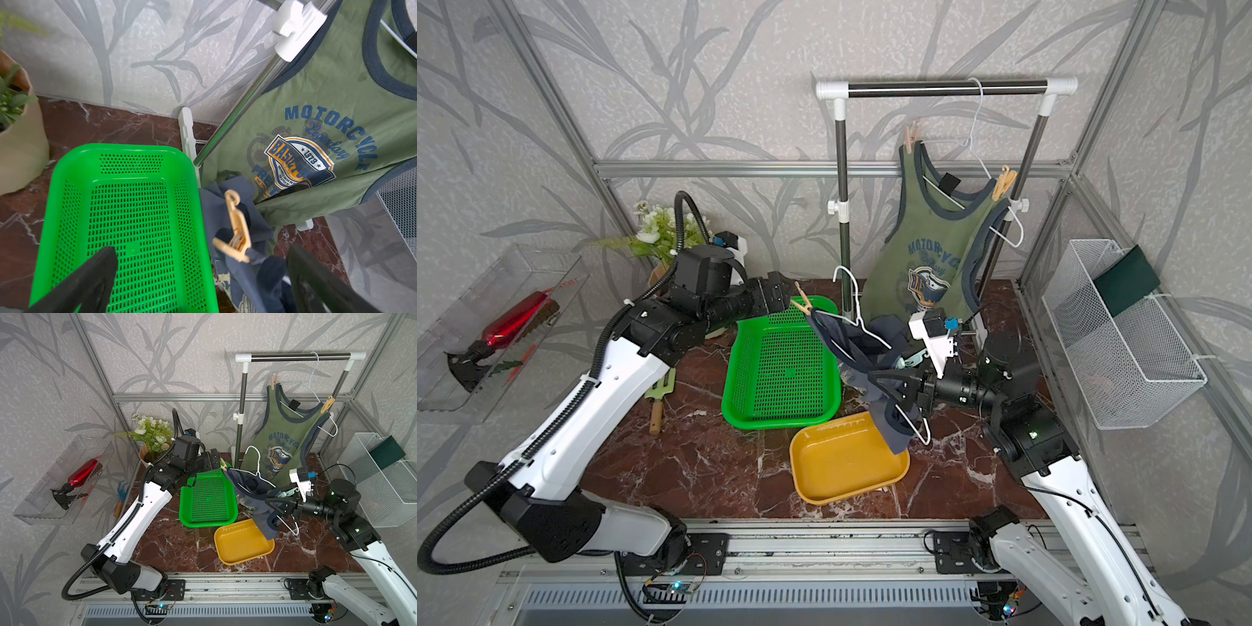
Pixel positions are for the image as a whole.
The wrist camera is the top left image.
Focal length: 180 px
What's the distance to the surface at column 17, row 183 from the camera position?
31 centimeters.
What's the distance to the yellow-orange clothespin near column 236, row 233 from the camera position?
16 centimeters.
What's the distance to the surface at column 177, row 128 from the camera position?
56 centimeters.
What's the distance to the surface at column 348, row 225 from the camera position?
67 centimeters.
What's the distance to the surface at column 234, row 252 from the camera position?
16 centimeters.
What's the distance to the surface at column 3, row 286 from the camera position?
27 centimeters.
